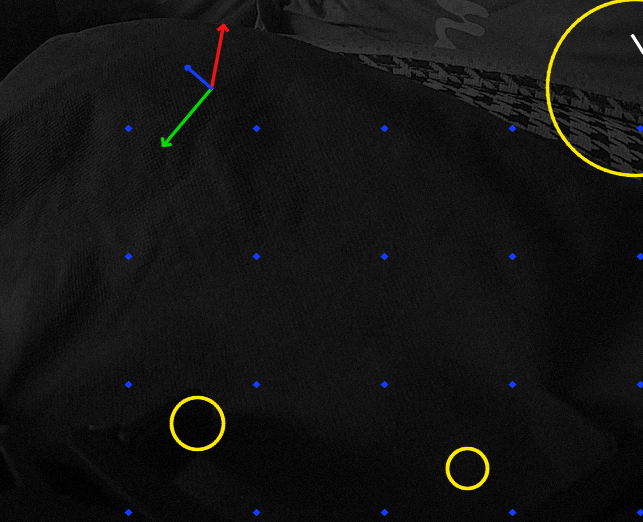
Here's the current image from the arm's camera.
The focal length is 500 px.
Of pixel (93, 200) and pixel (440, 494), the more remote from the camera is pixel (93, 200).
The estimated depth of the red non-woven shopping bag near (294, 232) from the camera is 185 mm.
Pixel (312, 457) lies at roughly 142 mm from the camera.
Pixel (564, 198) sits 168 mm from the camera.
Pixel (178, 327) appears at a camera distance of 179 mm.
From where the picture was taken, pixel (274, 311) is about 178 mm away.
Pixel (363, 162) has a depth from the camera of 181 mm.
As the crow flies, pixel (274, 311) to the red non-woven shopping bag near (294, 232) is 30 mm.
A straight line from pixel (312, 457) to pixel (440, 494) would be 40 mm long.
